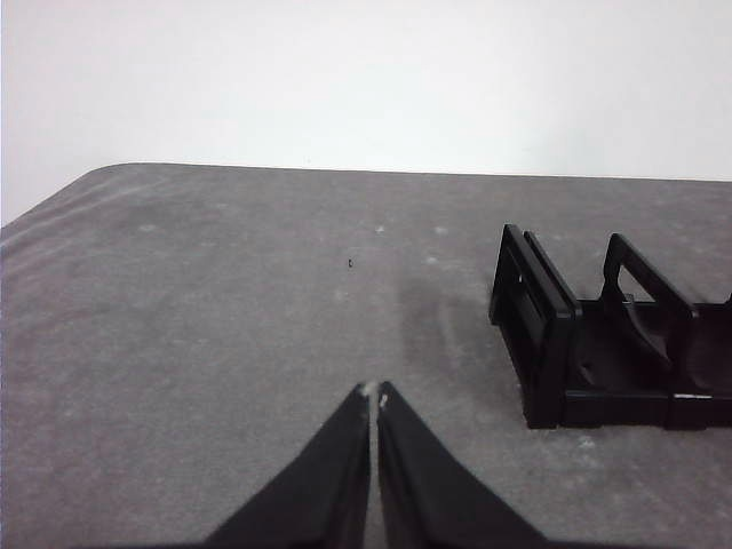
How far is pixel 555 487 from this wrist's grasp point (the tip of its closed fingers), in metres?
0.188

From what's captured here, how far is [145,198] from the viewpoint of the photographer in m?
0.604

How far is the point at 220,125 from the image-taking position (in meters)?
0.699

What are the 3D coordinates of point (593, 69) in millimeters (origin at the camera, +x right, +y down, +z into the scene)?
(277, -262, 663)

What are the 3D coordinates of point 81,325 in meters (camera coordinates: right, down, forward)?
(-0.212, 0.036, 0.378)

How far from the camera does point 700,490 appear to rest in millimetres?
269

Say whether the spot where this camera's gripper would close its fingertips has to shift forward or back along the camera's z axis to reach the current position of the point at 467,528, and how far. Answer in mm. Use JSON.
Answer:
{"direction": "back", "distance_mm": 54}

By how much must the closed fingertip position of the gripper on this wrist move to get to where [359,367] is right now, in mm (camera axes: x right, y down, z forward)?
(-11, 32, 223)

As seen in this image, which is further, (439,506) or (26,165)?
(26,165)

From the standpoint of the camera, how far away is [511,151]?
28.12 inches

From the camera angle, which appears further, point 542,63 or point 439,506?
point 542,63

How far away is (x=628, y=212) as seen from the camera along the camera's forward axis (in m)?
0.616

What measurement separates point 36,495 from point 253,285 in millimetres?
220

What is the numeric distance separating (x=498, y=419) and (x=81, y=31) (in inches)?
26.55

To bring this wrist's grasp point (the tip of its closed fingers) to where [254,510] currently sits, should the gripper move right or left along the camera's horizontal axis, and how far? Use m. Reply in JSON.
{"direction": "left", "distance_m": 0.018}

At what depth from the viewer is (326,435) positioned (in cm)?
9.5

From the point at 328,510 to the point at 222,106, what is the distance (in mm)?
693

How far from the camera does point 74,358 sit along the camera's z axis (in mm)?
345

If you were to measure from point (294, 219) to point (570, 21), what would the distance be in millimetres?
417

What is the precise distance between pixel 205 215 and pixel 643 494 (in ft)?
1.551

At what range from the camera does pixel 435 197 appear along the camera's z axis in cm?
63.9

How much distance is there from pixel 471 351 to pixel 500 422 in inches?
2.69

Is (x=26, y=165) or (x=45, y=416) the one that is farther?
(x=26, y=165)

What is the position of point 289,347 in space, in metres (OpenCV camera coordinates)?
(-0.059, 0.050, 0.363)

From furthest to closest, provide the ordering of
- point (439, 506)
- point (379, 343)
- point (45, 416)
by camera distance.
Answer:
point (379, 343), point (45, 416), point (439, 506)

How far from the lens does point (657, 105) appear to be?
685mm

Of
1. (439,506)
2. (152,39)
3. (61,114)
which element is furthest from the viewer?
(61,114)
